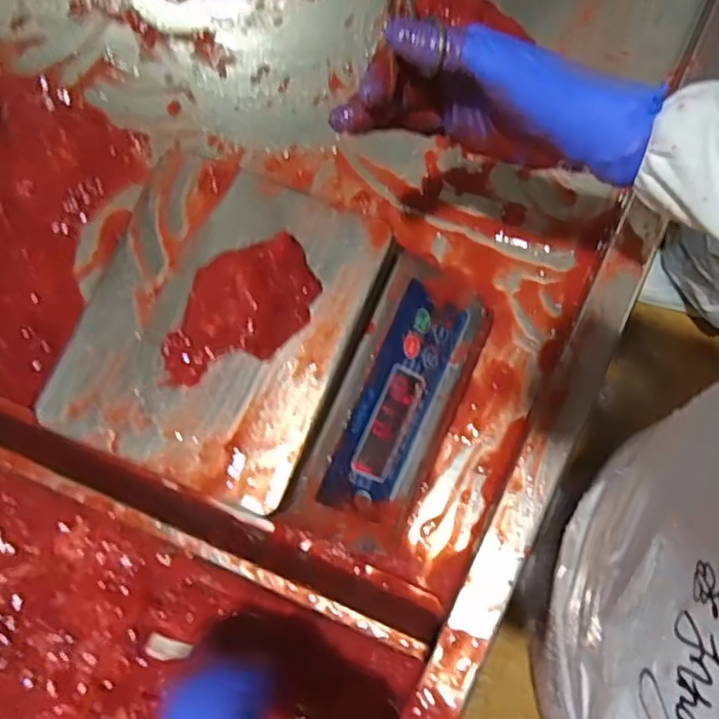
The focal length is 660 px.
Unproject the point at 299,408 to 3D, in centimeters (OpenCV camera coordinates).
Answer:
(-3.8, 3.6, 46.7)

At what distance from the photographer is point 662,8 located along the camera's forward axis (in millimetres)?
610

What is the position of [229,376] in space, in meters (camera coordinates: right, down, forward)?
(-0.085, 0.013, 0.472)

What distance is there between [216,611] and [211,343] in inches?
9.05

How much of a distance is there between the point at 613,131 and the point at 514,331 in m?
0.236

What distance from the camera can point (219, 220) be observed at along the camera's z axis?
504mm

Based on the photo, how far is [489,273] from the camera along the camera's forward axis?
0.590 metres

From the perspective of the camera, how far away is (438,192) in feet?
2.011

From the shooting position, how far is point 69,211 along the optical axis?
0.670m

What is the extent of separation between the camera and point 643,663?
0.607ft

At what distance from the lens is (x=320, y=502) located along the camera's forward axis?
1.592 feet

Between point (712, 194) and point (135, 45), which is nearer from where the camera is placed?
point (712, 194)

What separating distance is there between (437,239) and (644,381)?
91.4 cm

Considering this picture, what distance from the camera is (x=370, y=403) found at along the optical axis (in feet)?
1.651

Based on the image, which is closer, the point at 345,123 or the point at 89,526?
the point at 345,123

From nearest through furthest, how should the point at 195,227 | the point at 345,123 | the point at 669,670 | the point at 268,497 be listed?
1. the point at 669,670
2. the point at 345,123
3. the point at 268,497
4. the point at 195,227

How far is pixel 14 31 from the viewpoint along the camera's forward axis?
72.9cm

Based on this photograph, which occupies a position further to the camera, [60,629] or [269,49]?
[269,49]

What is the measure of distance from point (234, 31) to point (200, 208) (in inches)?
10.98

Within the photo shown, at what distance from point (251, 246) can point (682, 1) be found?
18.77 inches

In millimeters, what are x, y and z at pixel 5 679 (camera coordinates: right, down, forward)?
(-278, 259, 564)

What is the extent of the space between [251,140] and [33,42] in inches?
9.44

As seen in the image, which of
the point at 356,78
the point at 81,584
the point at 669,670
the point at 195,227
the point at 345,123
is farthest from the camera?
the point at 356,78
